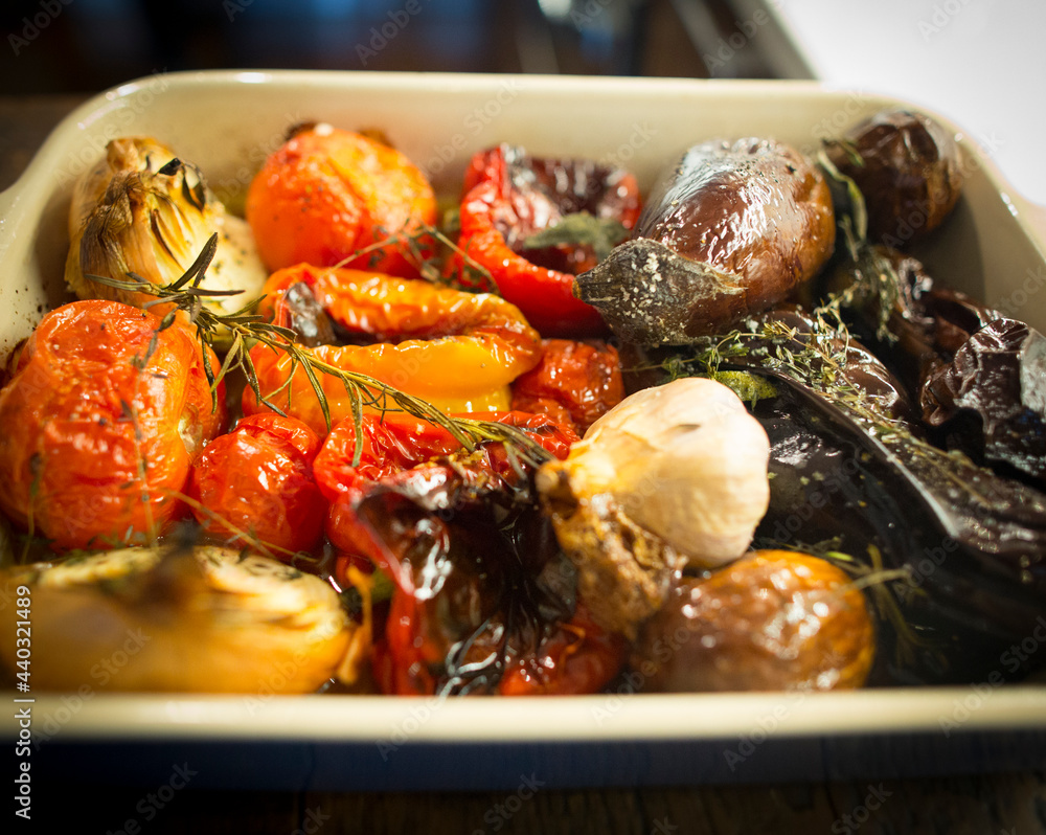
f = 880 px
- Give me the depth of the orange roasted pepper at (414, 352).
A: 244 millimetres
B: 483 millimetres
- A
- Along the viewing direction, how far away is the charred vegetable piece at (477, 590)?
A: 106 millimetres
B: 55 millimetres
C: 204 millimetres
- C
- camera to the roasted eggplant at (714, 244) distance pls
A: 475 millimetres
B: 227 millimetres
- B
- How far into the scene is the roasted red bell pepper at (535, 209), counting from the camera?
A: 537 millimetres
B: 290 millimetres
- B
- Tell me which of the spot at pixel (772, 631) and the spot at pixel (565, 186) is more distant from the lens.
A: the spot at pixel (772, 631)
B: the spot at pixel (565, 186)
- B
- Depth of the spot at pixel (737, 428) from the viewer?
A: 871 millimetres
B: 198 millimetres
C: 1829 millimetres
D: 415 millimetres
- B
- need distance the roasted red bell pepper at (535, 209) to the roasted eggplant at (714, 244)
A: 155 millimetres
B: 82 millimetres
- B
